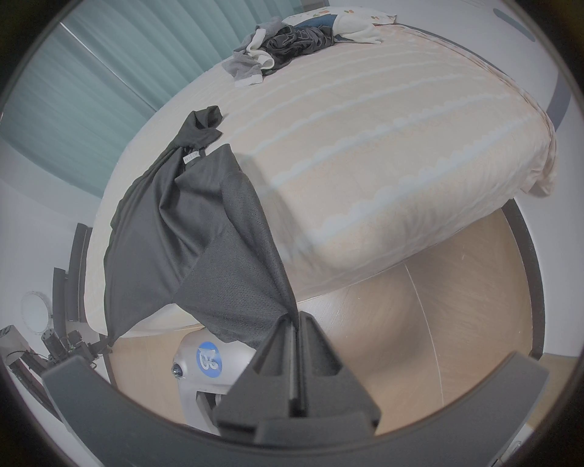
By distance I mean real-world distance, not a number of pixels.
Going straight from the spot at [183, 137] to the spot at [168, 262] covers 240 millimeters.
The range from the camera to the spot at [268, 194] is 175 millimeters.
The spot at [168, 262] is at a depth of 181 millimeters.
